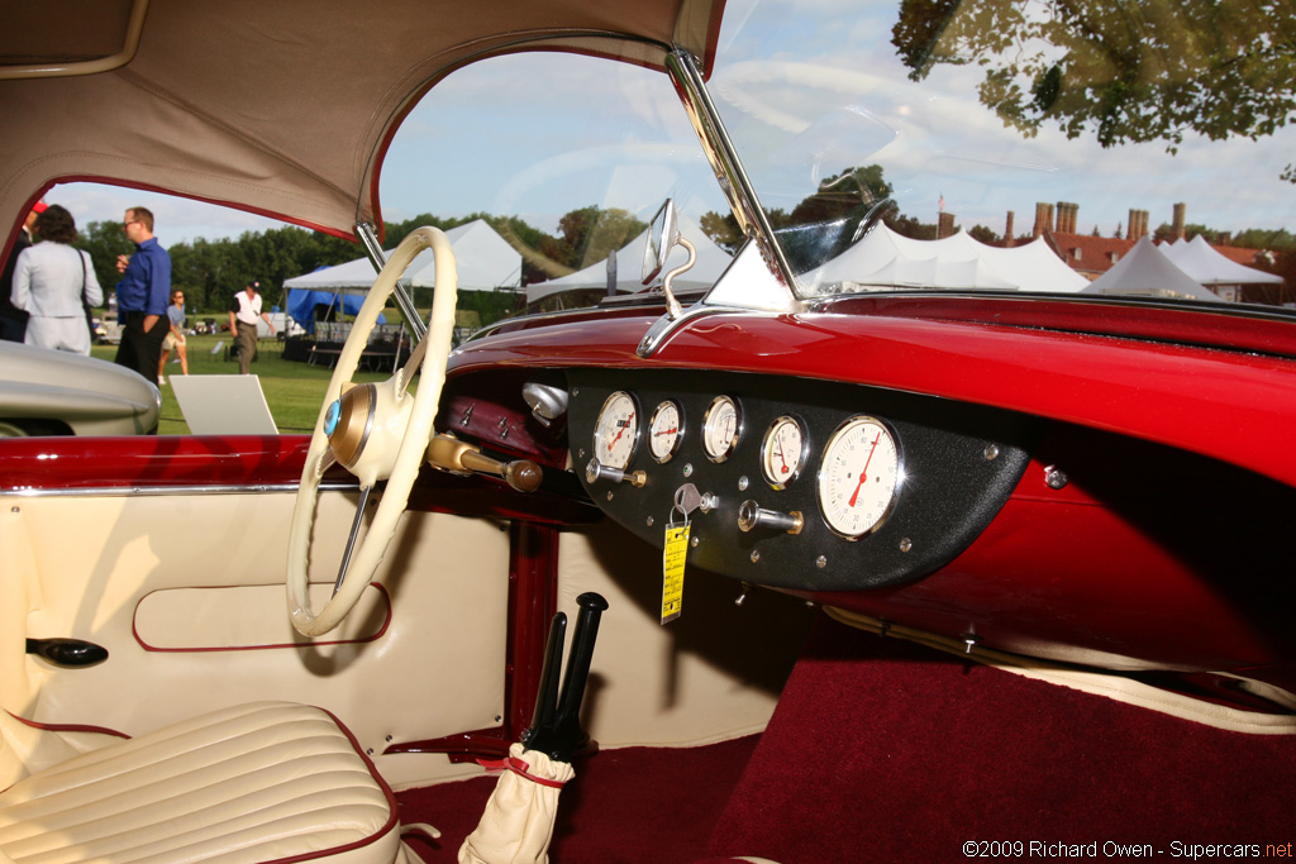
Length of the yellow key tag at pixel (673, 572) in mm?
It's about 83 mm long.
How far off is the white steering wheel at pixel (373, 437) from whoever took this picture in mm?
Roughly 1167 mm from the viewpoint.
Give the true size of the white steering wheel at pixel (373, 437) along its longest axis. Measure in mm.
That's around 390 mm.
